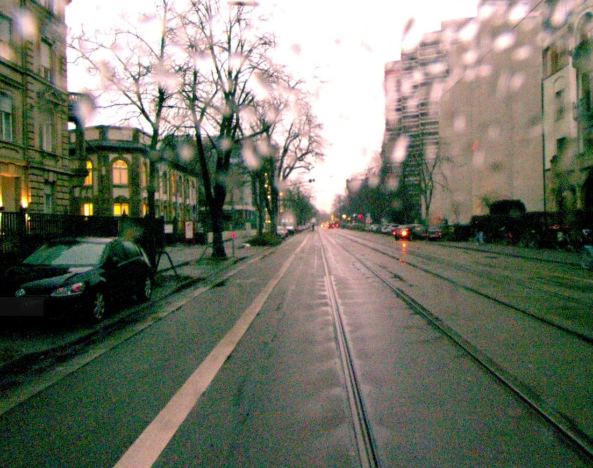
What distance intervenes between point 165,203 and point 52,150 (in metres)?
20.0

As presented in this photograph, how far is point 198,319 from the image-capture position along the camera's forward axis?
9451 mm

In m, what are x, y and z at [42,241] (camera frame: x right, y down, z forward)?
(-7.89, 0.23, 16.57)

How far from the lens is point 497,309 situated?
8.61m

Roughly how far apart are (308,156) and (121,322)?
161 ft

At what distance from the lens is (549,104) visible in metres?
34.7

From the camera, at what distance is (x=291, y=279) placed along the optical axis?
1484 centimetres

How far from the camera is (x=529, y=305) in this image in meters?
9.02

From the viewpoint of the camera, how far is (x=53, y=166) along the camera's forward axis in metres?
28.4

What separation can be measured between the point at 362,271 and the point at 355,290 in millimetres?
4533

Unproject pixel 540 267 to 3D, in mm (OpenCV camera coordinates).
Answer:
(8488, 1158, 16084)

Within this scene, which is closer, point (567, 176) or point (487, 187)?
point (567, 176)

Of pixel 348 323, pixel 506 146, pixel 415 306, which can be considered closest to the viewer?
pixel 348 323

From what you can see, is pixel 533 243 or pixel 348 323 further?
pixel 533 243

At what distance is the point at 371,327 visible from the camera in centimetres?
775

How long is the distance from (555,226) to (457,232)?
575 inches

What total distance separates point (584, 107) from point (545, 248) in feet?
37.6

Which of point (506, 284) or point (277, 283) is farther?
point (277, 283)

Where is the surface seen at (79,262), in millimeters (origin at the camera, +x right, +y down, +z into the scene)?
(-4538, 616, 11105)

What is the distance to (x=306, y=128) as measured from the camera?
179ft

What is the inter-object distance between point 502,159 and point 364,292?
43371mm

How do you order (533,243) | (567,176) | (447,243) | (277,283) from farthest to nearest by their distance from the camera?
(447,243)
(567,176)
(533,243)
(277,283)

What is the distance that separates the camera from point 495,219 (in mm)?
30573
